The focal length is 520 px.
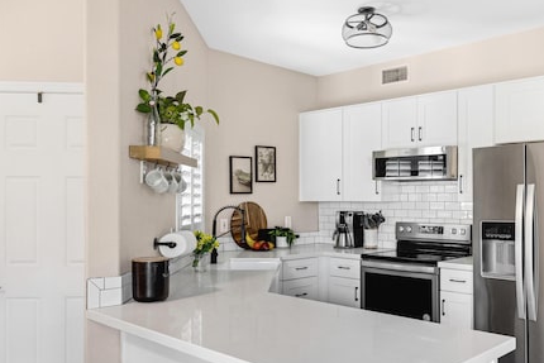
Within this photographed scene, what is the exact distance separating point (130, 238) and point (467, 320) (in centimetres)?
244

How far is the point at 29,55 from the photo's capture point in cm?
352

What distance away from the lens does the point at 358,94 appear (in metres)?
5.25

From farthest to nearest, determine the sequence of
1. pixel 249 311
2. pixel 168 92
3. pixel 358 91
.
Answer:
pixel 358 91, pixel 168 92, pixel 249 311

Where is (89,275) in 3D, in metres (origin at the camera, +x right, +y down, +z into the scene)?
(-0.78, 0.41, 2.31)

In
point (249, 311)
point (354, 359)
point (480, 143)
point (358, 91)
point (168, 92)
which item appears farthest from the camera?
point (358, 91)

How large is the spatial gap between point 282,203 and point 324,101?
1.23 metres

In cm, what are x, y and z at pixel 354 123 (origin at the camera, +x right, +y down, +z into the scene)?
(79, -55, 490)

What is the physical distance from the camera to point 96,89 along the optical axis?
7.65ft

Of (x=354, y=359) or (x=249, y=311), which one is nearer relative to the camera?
(x=354, y=359)

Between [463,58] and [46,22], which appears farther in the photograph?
[463,58]

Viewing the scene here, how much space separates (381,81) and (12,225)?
3.38m

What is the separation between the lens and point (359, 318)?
81.8 inches

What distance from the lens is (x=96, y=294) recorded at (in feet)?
7.60

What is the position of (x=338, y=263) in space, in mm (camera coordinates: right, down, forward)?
(595, 735, 4582)

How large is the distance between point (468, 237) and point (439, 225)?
0.95 ft

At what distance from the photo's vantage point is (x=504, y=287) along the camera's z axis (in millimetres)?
3387

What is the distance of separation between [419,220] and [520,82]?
1.52m

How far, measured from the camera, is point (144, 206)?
2725 millimetres

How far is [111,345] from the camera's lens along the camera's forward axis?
2334 mm

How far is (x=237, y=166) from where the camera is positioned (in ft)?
16.1

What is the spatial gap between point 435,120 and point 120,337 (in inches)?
120
